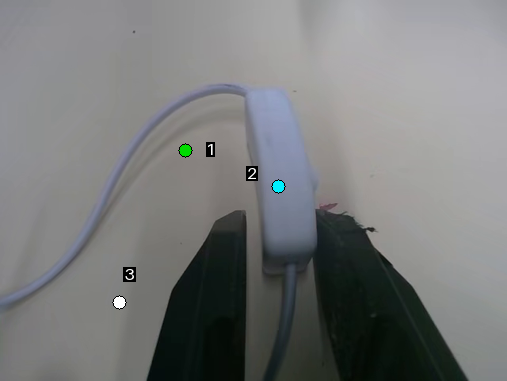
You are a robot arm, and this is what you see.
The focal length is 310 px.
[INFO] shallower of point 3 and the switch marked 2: The switch marked 2.
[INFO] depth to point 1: 0.132 m.
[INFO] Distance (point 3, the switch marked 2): 0.071 m.
